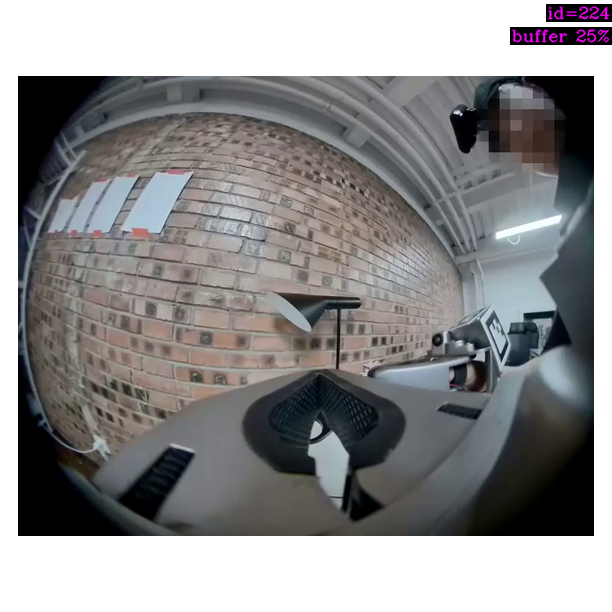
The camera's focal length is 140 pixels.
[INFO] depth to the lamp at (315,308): 35.9 centimetres.
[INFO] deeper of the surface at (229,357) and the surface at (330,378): The surface at (229,357).
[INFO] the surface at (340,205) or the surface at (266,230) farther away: The surface at (340,205).
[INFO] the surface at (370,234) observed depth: 68.1 centimetres.
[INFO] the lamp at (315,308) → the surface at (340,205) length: 57.6 centimetres.
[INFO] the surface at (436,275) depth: 115.5 centimetres.
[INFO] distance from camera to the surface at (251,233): 40.9 centimetres.
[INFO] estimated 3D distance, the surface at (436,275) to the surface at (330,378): 167.8 centimetres.
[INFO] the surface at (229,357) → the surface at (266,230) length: 43.8 centimetres.
